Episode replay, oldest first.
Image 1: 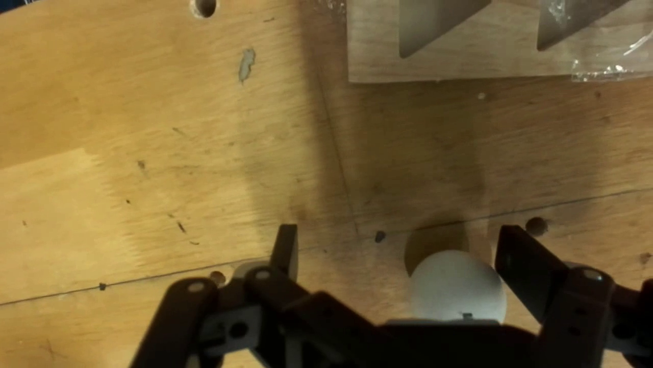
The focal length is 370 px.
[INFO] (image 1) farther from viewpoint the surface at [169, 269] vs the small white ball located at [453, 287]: surface at [169, 269]
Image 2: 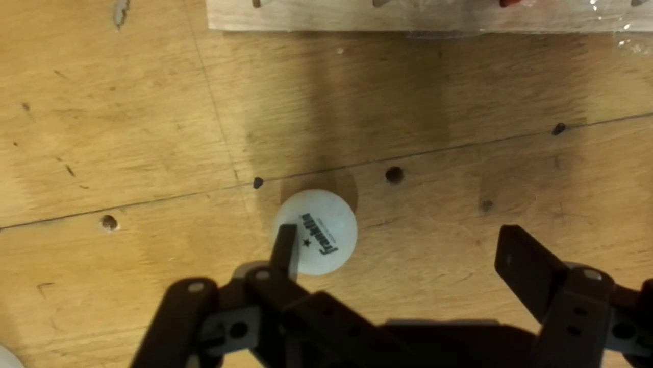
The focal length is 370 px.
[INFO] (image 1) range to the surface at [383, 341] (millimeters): 79
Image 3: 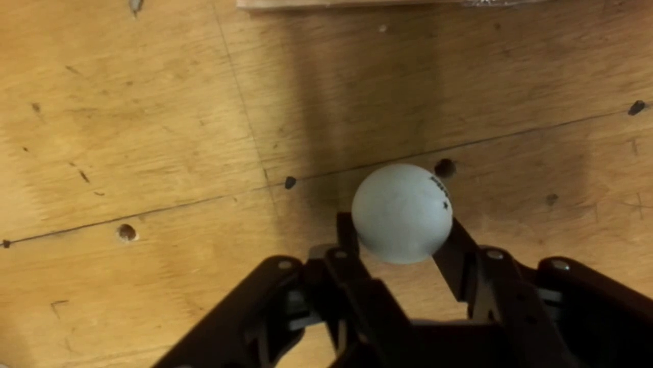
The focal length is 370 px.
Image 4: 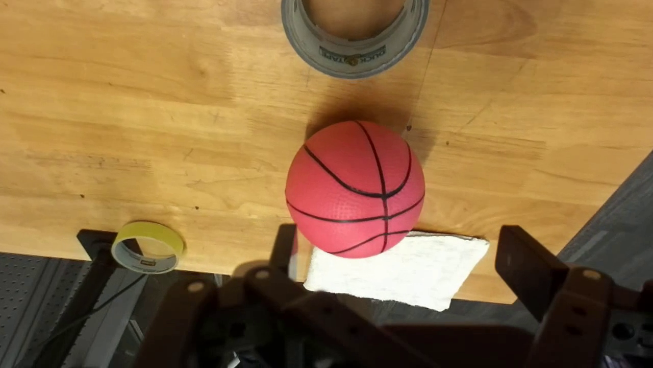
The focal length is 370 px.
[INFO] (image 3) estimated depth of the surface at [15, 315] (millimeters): 216
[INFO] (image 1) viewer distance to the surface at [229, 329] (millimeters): 111
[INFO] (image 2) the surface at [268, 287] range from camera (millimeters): 108
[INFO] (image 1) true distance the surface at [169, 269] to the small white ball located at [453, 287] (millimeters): 147
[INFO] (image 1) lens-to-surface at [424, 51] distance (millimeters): 139
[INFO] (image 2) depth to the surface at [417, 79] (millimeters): 171
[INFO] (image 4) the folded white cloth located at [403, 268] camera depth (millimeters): 502
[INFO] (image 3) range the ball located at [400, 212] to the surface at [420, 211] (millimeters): 8
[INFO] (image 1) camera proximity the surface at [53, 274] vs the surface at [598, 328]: surface at [598, 328]
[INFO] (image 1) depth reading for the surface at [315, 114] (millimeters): 168
